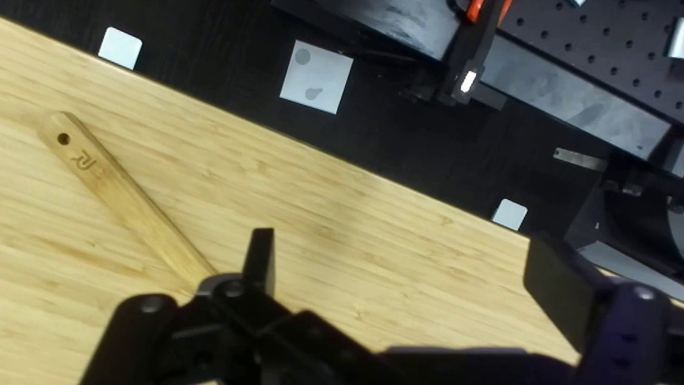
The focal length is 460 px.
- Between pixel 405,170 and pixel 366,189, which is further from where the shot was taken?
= pixel 405,170
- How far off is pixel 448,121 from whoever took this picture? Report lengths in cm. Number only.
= 127.9
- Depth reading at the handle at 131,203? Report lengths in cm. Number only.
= 30.4
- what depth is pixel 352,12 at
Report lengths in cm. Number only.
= 39.0
